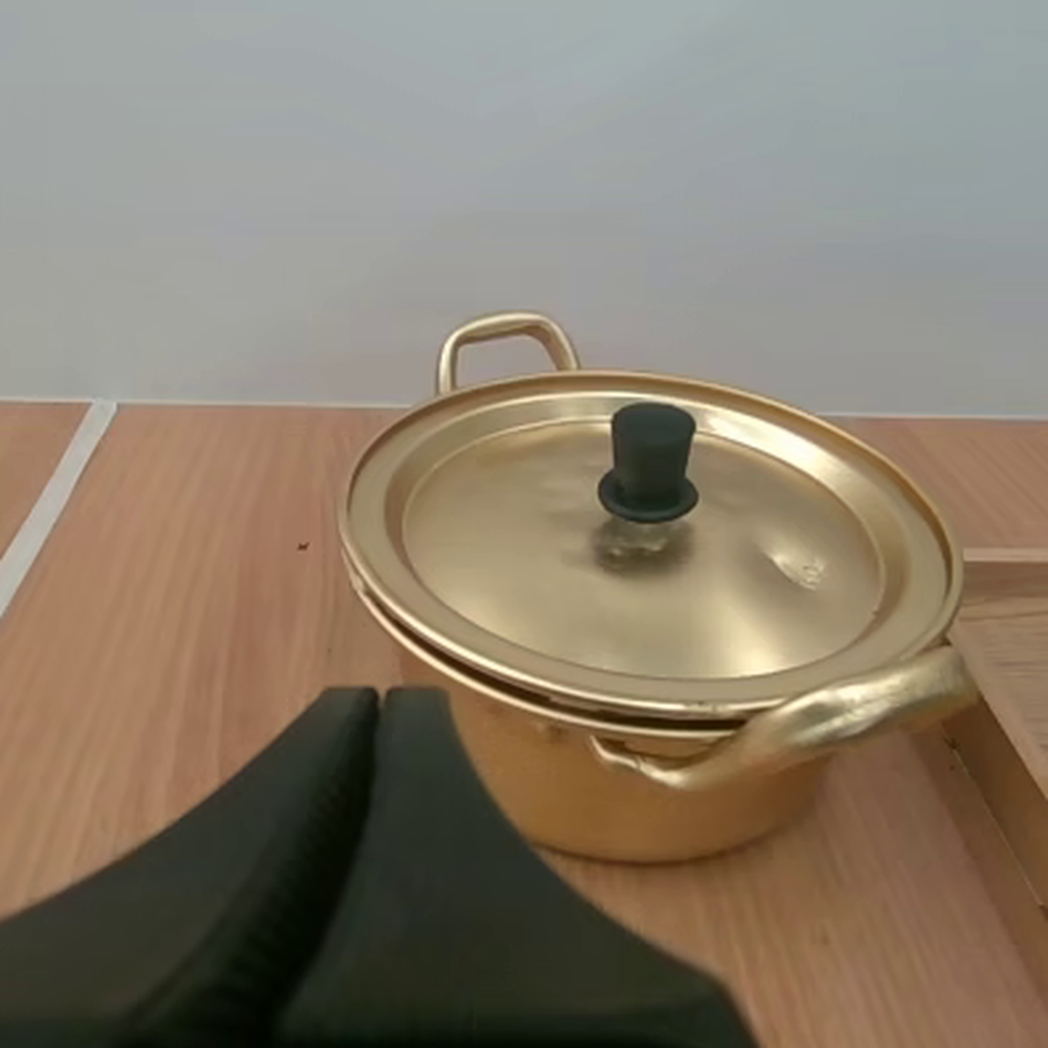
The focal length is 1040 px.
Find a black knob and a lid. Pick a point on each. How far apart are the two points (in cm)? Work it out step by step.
Black knob: at (644, 490), depth ~ 28.0 cm
Lid: at (702, 557), depth ~ 26.9 cm
Gap across the image ~ 2.2 cm
Depth gap = 28.0 - 26.9 = 1.1 cm
Total distance = sqrt(gap across the image**2 + depth gap**2) = sqrt(2.2**2 + 1.1**2) = 2.5 cm
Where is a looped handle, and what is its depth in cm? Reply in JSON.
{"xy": [509, 321], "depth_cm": 36.5}
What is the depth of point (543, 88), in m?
0.424
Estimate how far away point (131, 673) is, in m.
0.332
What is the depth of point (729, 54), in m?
0.420
